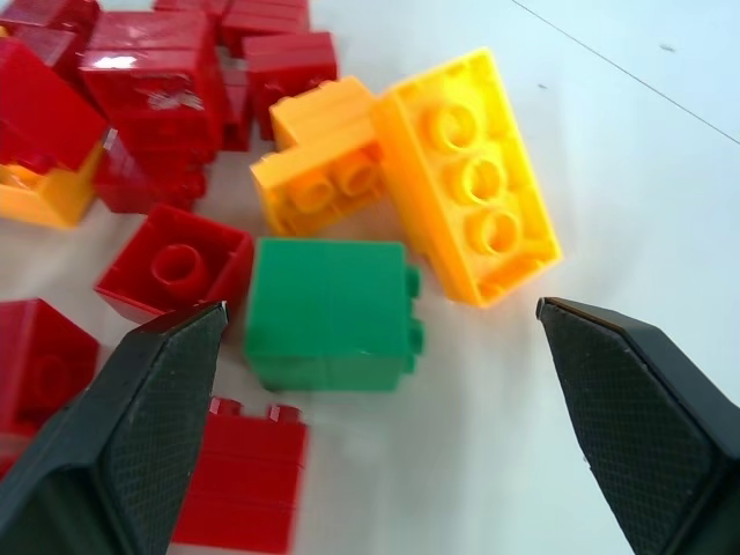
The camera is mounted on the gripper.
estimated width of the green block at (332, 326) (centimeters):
3.8
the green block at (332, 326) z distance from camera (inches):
4.1
